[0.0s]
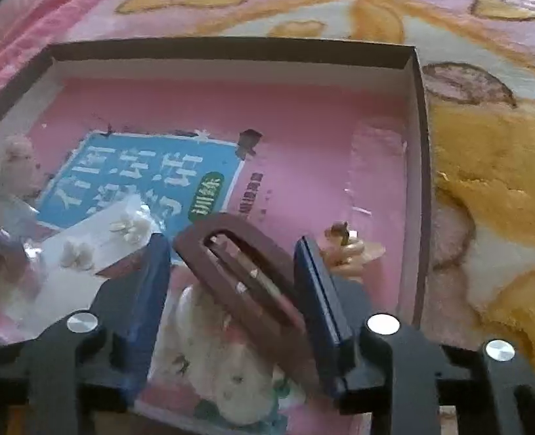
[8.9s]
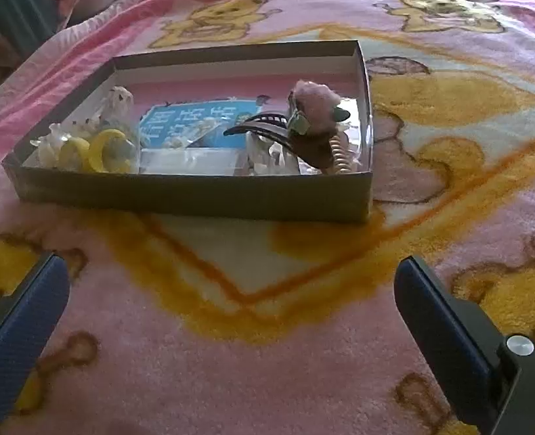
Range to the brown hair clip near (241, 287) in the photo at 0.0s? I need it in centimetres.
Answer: 15.0 centimeters
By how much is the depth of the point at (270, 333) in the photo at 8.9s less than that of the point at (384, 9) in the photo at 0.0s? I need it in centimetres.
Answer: 11.4 centimeters
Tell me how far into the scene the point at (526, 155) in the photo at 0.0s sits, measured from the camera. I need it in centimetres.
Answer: 21.4 centimeters
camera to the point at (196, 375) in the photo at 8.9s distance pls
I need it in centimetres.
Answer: 19.2 centimeters
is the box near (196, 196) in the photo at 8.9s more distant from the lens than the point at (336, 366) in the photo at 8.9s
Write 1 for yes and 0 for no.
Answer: 1
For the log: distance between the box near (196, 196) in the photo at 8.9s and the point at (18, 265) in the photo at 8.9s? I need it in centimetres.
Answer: 14.6 centimeters
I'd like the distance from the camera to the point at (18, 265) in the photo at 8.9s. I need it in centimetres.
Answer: 25.7 centimeters
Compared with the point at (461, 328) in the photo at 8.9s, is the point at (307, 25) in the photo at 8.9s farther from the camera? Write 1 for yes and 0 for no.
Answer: 1
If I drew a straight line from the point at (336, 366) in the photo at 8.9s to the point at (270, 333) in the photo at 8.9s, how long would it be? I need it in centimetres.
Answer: 3.9 centimeters
